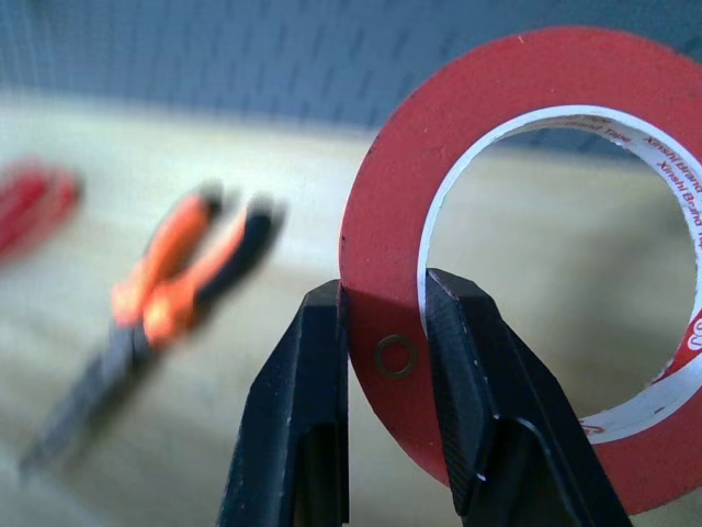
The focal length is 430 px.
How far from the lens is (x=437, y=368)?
8.3cm

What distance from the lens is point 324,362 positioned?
67mm

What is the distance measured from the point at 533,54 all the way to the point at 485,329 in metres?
0.067

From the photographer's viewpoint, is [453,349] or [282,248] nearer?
[453,349]

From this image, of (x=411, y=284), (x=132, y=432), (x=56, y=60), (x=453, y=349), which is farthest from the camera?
(x=56, y=60)

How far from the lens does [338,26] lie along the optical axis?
22.8 centimetres

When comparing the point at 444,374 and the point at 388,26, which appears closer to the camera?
the point at 444,374

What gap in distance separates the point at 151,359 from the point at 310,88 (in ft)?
0.588

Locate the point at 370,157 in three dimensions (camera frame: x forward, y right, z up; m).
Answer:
(0.098, 0.005, 0.023)

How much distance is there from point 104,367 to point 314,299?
0.179 meters

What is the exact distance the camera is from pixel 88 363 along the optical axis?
225 millimetres

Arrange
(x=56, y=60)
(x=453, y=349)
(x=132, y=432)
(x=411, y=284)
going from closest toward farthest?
1. (x=453, y=349)
2. (x=411, y=284)
3. (x=132, y=432)
4. (x=56, y=60)

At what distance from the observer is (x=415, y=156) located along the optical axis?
98mm

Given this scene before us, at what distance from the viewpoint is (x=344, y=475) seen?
63 millimetres

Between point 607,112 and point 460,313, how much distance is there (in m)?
0.064

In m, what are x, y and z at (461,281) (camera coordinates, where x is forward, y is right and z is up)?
(0.090, 0.024, -0.004)

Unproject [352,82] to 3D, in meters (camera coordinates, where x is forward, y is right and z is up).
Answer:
(0.249, 0.004, 0.103)

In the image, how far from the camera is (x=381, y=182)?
9.7 centimetres

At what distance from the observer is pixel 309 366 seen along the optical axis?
67 mm

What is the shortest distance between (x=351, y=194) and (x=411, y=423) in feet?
0.170

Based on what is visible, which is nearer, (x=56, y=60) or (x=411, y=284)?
(x=411, y=284)

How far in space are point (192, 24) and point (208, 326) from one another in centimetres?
18.6

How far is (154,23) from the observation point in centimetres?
27.6
